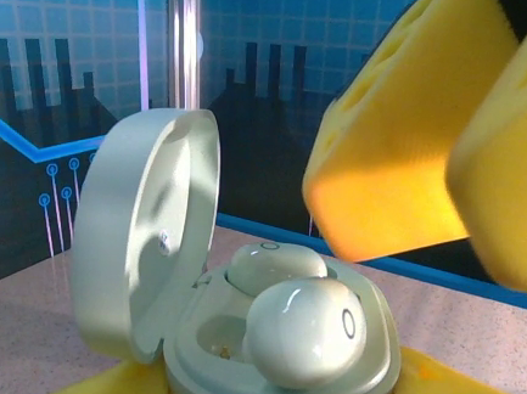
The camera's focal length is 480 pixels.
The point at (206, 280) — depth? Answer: 94 millimeters
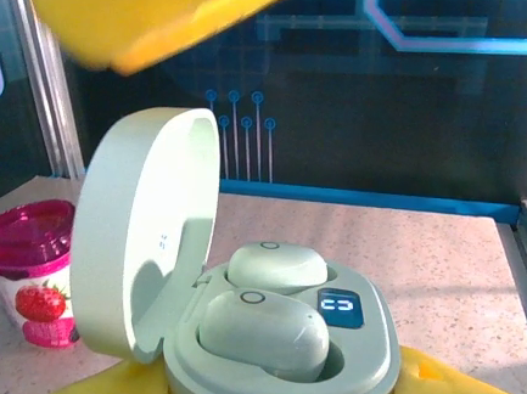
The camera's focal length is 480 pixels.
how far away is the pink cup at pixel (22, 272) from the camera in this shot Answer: 367 millimeters
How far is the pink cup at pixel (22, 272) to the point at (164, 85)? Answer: 438 millimeters
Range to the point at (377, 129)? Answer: 672 millimeters
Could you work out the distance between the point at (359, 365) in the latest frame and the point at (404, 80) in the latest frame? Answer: 619 millimeters
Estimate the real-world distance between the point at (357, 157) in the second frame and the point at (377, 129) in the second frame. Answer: 52 millimeters
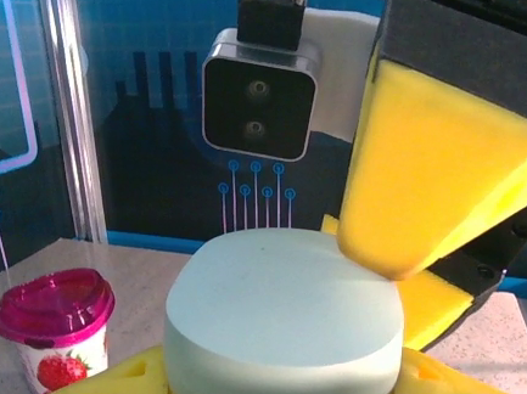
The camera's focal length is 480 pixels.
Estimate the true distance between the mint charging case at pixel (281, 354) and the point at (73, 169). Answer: 803 millimeters
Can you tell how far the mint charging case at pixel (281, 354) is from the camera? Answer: 66 millimeters
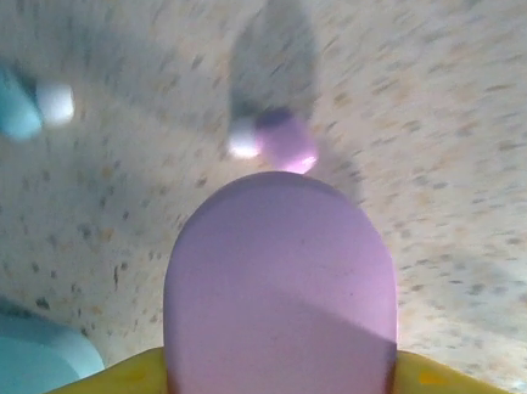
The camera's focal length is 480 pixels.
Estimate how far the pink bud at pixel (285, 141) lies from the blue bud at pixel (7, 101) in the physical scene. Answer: 79 millimeters
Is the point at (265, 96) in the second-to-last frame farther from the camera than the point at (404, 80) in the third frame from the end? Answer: no
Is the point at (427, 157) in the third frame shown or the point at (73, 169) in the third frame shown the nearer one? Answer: the point at (427, 157) in the third frame shown
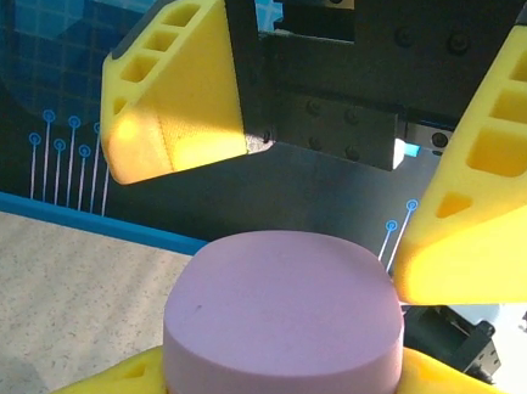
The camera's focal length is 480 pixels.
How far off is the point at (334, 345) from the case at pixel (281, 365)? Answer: 9 millimeters
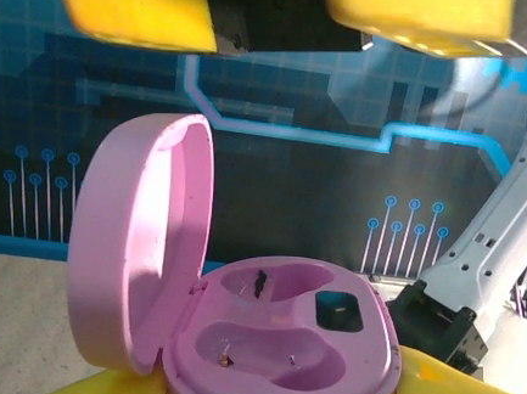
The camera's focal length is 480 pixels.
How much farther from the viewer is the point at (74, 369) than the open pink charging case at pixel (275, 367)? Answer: 399 millimeters
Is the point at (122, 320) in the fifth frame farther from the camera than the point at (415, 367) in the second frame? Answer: yes
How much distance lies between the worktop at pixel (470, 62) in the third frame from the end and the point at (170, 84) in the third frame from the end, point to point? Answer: 96 millimeters
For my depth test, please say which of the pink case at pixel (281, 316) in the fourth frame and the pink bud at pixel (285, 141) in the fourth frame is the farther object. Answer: the pink bud
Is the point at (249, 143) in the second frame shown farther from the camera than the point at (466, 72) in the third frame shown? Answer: yes
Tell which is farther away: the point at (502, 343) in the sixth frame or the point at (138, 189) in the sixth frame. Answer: the point at (502, 343) in the sixth frame
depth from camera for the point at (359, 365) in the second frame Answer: 70 millimeters
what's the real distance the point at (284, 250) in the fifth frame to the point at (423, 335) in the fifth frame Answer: 329 millimeters
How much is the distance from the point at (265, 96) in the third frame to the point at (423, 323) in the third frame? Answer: 95 millimeters
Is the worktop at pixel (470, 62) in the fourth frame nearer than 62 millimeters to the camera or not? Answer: no
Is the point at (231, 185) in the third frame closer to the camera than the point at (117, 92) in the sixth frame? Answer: no
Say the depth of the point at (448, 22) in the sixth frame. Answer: 88 millimeters
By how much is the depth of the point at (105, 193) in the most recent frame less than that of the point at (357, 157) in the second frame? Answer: 637 millimeters
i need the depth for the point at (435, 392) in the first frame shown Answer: 68 millimeters
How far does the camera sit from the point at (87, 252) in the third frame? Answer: 753 millimeters
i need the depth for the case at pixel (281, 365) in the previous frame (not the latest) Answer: 62 millimeters
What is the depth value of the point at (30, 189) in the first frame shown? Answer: 636 millimeters
